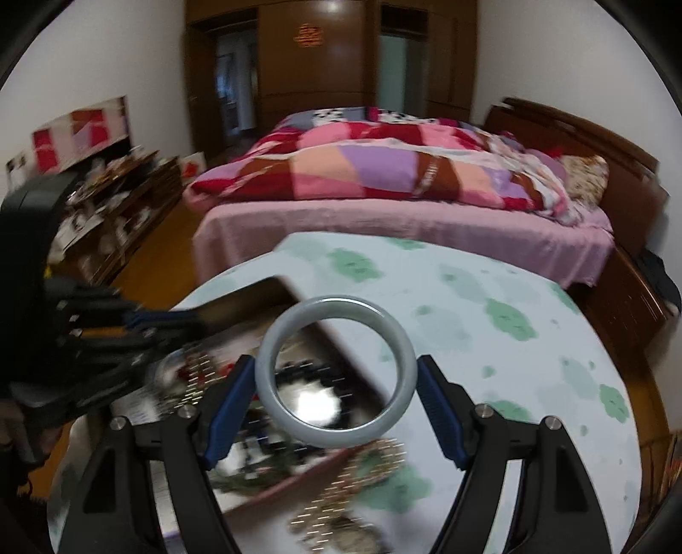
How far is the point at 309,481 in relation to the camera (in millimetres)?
144

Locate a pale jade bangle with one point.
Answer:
(335, 373)

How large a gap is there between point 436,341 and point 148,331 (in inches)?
9.16

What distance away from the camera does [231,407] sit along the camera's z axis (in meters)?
0.083

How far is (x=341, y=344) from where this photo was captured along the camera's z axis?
0.173 meters

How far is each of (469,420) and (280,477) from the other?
0.436ft

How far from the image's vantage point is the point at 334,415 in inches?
7.02

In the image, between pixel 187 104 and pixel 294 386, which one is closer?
pixel 294 386

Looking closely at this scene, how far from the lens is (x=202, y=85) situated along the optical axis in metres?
2.262

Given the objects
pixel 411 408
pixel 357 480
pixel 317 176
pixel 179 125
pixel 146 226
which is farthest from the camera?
pixel 179 125

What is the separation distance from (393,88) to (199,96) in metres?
2.645

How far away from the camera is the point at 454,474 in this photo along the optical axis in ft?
0.461

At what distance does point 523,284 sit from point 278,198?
68.6 cm

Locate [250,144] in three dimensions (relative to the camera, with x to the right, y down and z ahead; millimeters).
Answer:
(-1254, -2232, 3391)

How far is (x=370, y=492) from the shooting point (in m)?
0.137

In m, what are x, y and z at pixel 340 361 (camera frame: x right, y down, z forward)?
(0.005, 0.050, 0.182)

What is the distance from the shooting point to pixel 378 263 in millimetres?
301

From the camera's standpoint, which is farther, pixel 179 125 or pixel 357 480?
pixel 179 125
